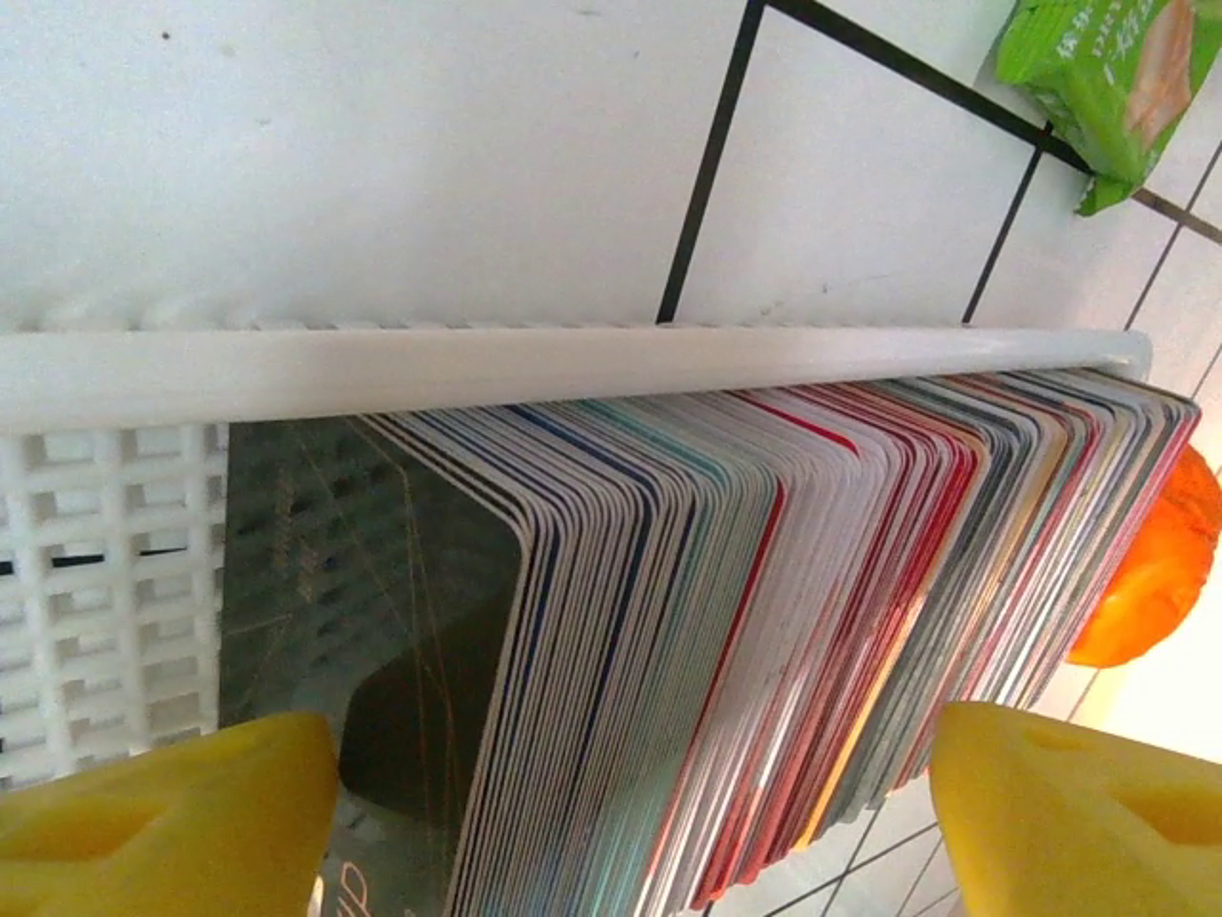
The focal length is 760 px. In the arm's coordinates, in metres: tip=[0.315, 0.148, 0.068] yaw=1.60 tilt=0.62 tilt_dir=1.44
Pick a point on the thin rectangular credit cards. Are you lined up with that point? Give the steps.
Thin rectangular credit cards: at (764, 612)
Spot straight below the gripper: (627, 745)
Gap right in the picture ~ 0.019 m
Gap up in the picture ~ 0.013 m
Picture right, in the arm's axes = (cos(yaw), sin(yaw)) = (cos(1.60), sin(1.60)) = (-0.029, 1.000)
Picture up, in the arm's axes = (-sin(yaw), cos(yaw)) = (-1.000, -0.029)
Move = gap right * picture right + gap up * picture up = 0.019 * (-0.029, 1.000) + 0.013 * (-1.000, -0.029) = (-0.014, 0.019) m
Goal = tip + move = (0.315, 0.148) + (-0.014, 0.019) = (0.301, 0.167) m
Length of the move = sqrt((-0.014)**2 + 0.019**2) = 0.024 m
Lined up (within 0.02 m)? 0.024 >= 0.02, so no
